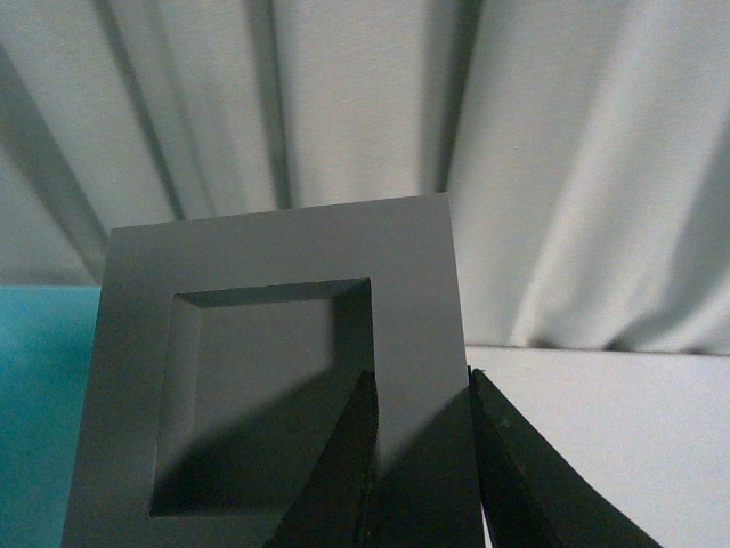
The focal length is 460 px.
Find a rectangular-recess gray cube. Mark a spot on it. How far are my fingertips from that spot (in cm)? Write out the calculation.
Where the fingertips would meet: pixel (401, 381), depth ≈ 10.0 cm
Rectangular-recess gray cube: pixel (242, 325), depth ≈ 11.7 cm
Forward = object depth - fingertip depth = 11.7 - 10.0 = 1.7 cm
Right of the fingertips ≈ -4.0 cm
Down from the fingertips ≈ -1.1 cm
Straight-line distance = √(forward² + right² + down²) = √(1.7² + (-4.0)² + (-1.1)²) = 4.5 cm
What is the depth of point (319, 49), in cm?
24.7
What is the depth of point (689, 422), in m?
0.404
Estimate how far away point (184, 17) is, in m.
0.237
